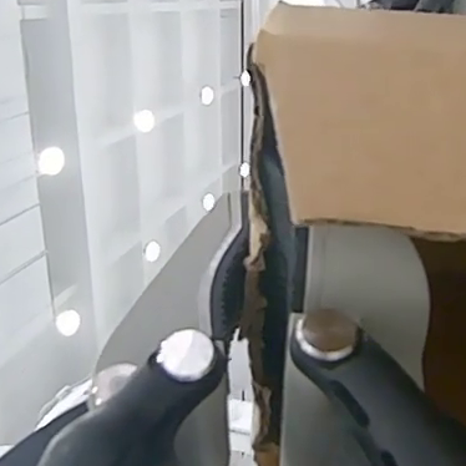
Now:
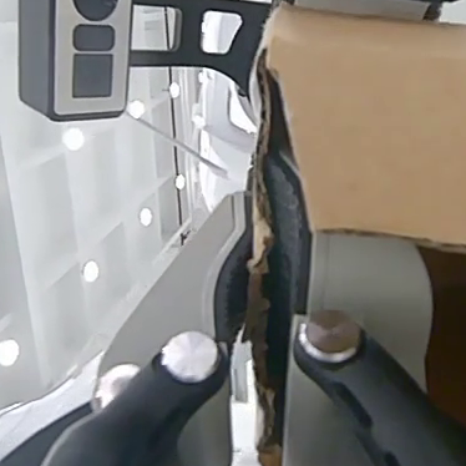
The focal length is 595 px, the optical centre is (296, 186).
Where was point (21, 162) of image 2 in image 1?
[94, 141]
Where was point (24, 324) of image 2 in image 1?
[86, 297]
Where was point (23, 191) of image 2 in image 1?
[93, 168]
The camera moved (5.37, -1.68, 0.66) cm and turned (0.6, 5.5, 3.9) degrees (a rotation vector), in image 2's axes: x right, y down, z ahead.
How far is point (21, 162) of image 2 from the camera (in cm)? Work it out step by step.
Match in image 1: (94, 141)
Lens distortion: small
With the camera's turn undone = (94, 141) rotated by (-0.6, -5.5, -3.9) degrees = (26, 162)
Shift in x = 26 - 21 = 5 px, too small to triangulate
Depth ≈ 497.2 cm
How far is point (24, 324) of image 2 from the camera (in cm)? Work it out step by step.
Match in image 1: (86, 297)
Lens distortion: too large to triangulate
Depth ≈ 490.4 cm
